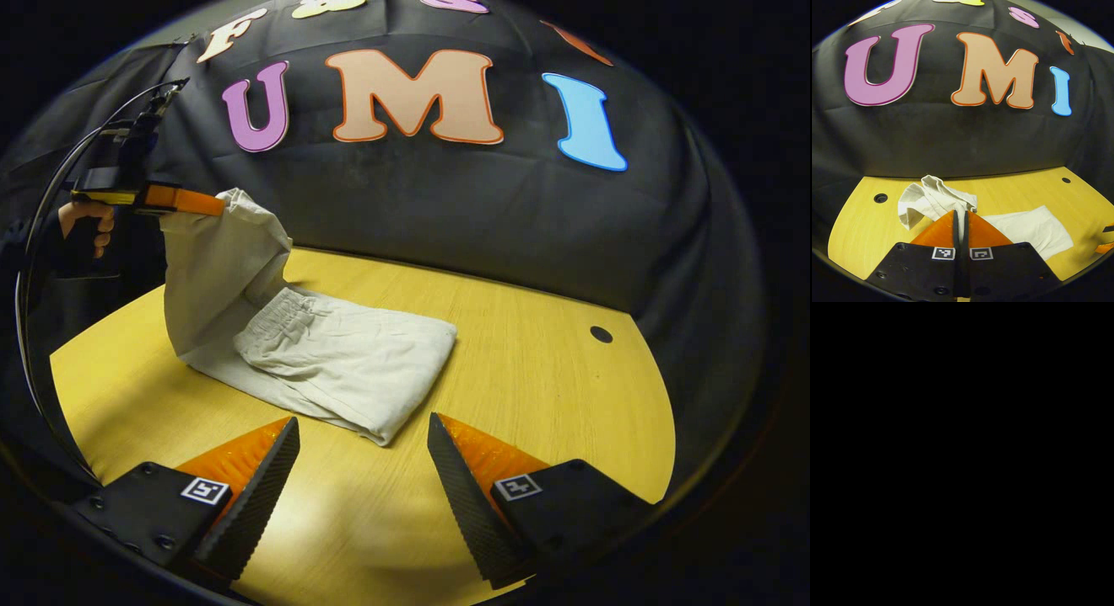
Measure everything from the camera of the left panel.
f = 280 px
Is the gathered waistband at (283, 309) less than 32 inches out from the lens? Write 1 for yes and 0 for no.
1
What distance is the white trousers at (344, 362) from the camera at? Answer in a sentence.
Seen from the camera, the white trousers at (344, 362) lies at a depth of 12.4 inches.
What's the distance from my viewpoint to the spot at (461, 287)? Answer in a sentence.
The spot at (461, 287) sits 23.4 inches from the camera.
